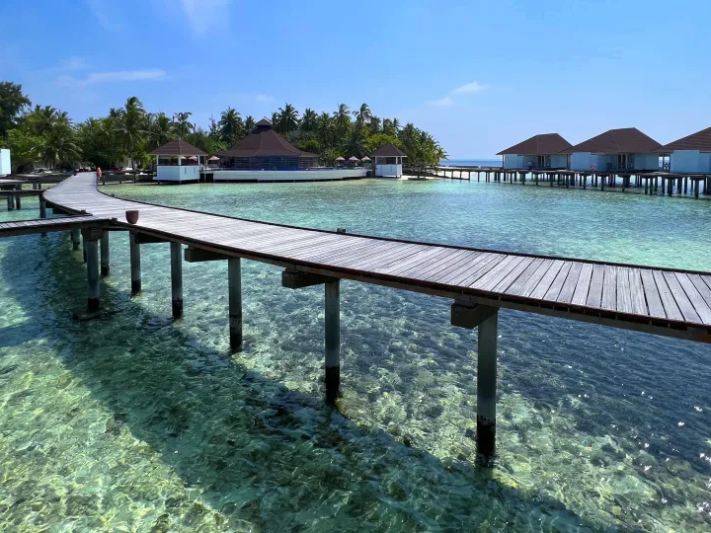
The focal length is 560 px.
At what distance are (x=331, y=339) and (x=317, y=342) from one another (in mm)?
2467

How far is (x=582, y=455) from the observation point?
6734 millimetres

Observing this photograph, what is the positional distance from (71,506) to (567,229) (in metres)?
25.6

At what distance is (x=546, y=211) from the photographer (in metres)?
36.3

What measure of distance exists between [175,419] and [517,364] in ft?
18.5

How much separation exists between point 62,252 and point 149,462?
15.3 metres

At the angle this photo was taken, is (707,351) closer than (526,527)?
No

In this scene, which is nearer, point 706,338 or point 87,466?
point 706,338

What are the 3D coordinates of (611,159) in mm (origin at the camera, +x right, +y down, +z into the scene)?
(26769, -11210, 59512)

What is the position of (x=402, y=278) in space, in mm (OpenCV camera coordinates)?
(575, 152, 6920)

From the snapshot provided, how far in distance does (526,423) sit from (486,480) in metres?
1.52

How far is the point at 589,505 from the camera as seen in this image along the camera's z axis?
5.81 metres

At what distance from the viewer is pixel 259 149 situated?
68032mm

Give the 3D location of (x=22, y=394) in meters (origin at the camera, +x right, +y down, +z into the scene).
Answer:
(-4.84, 1.86, 7.99)

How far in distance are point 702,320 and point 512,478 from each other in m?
2.56

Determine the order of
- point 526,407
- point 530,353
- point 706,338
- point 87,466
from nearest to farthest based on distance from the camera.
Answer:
point 706,338 → point 87,466 → point 526,407 → point 530,353

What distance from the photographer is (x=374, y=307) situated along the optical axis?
42.7 ft

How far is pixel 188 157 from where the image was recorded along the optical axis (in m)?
60.1

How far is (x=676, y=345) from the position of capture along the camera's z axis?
10.7 m

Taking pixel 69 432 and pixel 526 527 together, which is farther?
pixel 69 432

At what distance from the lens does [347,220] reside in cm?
2970

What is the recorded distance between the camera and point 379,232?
2470 centimetres

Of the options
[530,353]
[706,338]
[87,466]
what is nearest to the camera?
[706,338]
